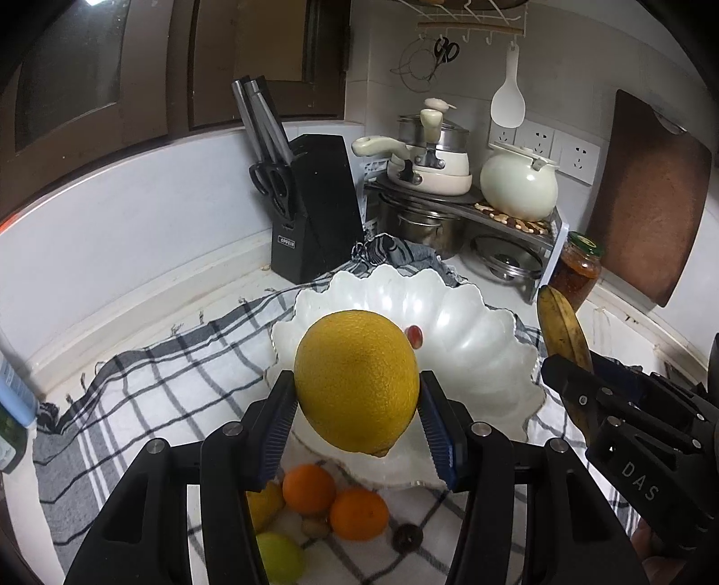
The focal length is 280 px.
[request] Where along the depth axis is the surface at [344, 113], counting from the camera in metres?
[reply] 0.536
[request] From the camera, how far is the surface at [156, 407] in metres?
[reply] 0.247
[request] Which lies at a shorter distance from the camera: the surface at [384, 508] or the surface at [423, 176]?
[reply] surface at [384, 508]
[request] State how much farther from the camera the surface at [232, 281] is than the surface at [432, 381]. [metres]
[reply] 0.341
